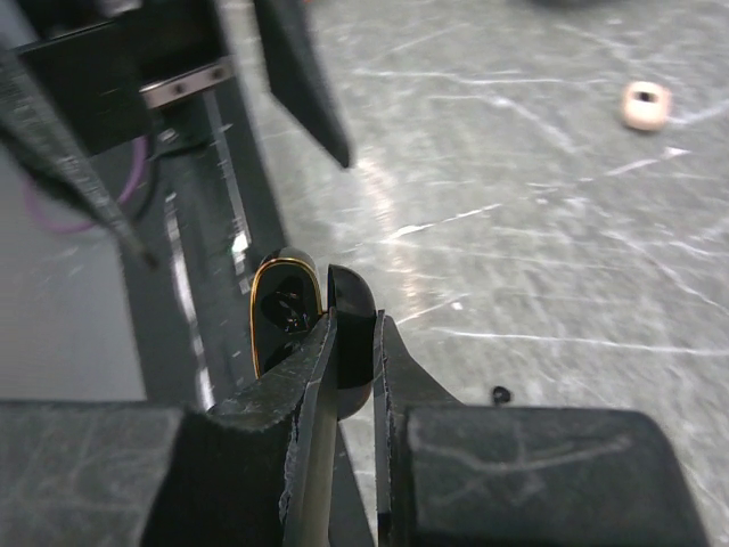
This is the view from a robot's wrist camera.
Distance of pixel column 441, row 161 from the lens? 46.4 cm
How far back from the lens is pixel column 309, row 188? 45.3 cm
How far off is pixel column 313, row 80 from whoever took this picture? 18.6 cm
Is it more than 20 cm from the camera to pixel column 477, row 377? yes
